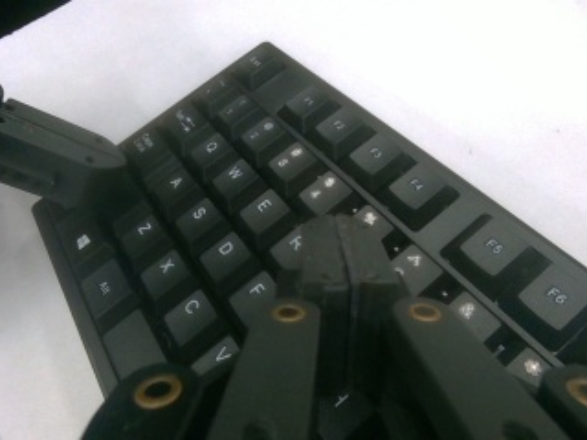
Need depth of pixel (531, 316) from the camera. Looks like 99 mm.
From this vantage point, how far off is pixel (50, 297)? 160 mm, roughly.
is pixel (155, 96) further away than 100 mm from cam yes
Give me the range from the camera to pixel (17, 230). Its depth is about 183 mm.
